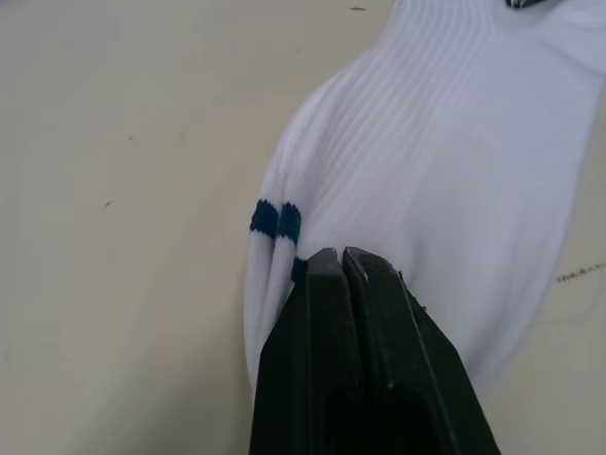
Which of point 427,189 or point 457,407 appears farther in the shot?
point 427,189

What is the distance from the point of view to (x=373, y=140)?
120mm

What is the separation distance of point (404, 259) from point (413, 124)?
47 mm

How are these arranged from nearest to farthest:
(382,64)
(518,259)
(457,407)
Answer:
(457,407), (518,259), (382,64)

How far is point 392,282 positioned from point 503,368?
0.041m

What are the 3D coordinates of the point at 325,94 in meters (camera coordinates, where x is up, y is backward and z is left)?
(0.043, -0.129, -0.007)

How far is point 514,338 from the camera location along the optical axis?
0.305 ft

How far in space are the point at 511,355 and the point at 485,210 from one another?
0.037 meters

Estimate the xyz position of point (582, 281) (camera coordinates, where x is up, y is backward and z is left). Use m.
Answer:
(-0.015, -0.112, -0.078)

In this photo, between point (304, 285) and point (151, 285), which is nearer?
point (304, 285)

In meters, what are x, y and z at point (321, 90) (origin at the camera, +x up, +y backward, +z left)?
(0.045, -0.132, -0.006)

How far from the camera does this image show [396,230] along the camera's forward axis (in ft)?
0.345

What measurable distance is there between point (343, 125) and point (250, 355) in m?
0.071

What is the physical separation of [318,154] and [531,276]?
0.064m

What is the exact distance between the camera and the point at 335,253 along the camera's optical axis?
3.66 inches

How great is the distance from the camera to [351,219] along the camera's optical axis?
0.347 ft

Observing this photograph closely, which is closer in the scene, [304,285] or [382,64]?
[304,285]

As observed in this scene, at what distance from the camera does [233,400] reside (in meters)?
0.098

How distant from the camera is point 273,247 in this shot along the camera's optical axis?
0.102m

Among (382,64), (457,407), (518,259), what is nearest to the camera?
(457,407)

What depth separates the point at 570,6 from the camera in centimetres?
15.5

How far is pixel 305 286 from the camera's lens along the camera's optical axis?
0.072 m

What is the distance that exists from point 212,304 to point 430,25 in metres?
0.130
